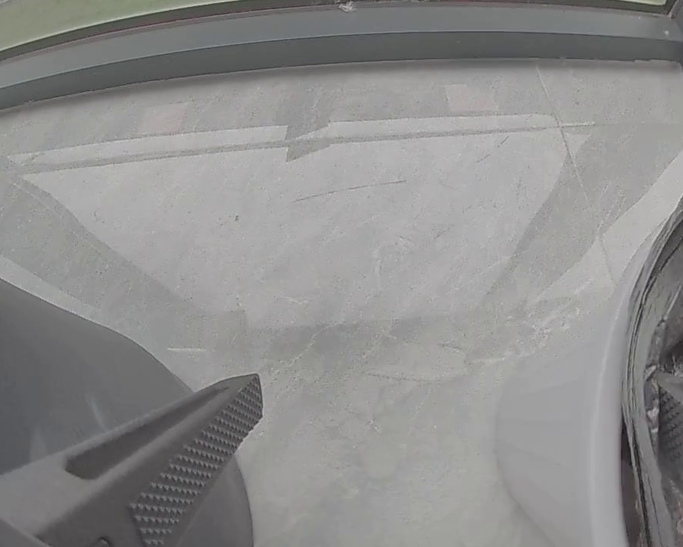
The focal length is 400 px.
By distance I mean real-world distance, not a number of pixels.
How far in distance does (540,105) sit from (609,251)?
0.208 meters

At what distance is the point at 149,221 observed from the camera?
435 mm

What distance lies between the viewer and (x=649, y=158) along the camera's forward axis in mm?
376

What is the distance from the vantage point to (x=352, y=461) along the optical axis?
1.093 ft

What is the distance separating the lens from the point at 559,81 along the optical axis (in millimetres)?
430

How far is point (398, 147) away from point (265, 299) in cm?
21.5

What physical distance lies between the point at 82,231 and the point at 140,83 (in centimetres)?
22.5

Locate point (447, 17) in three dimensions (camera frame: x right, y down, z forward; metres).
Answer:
(0.126, -0.327, 0.430)

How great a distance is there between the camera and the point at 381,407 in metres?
0.343

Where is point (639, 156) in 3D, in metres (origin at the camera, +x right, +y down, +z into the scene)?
(0.359, -0.131, 0.379)

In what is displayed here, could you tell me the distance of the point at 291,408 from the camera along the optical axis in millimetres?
354

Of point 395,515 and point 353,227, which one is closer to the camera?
point 395,515

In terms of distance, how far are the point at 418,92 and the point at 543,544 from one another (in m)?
0.493

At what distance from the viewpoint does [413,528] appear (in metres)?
0.308

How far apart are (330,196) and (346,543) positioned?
1.051ft

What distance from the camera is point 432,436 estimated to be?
0.329 meters

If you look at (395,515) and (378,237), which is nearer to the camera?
(395,515)

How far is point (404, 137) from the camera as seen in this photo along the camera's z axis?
1.405 feet

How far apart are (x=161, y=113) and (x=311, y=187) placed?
24.4 cm

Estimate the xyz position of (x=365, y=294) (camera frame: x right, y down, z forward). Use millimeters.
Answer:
(21, 20, 377)
